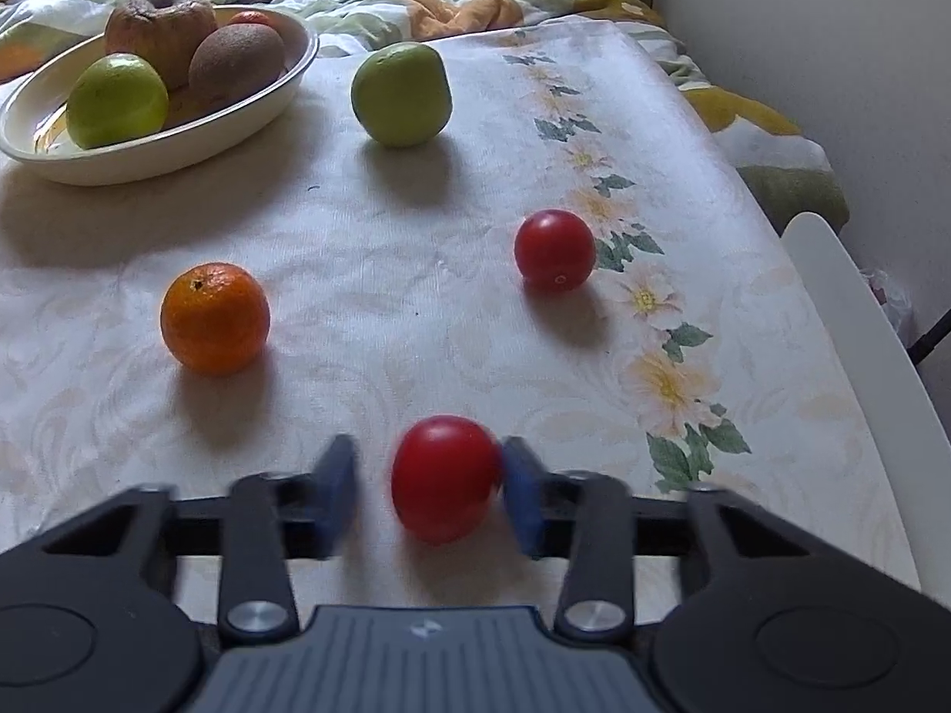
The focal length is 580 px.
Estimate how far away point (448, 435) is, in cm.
12.6
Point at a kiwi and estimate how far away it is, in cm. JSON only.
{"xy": [238, 61], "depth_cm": 26.0}
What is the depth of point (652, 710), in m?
0.04
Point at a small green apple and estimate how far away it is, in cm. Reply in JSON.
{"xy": [400, 88], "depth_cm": 24.4}
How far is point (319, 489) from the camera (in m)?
0.10
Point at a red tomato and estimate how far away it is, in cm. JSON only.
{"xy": [447, 464], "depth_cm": 12.2}
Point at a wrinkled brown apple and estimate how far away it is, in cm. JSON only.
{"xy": [161, 26], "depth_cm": 26.0}
